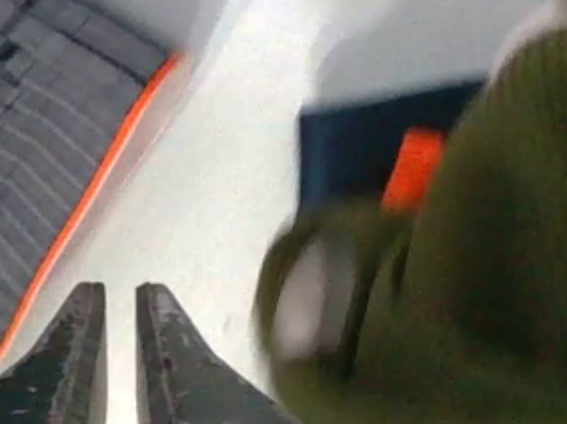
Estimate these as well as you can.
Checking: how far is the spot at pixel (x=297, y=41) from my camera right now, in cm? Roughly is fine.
roughly 18 centimetres
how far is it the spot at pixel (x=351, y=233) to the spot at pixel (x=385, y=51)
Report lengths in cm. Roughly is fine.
roughly 4 centimetres
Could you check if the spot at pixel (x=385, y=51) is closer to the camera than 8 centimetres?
no
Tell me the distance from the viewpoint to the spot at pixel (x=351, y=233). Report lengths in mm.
roughly 160 millimetres
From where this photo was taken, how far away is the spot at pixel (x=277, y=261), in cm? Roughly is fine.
roughly 16 centimetres
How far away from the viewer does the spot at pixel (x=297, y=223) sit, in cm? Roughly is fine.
roughly 16 centimetres
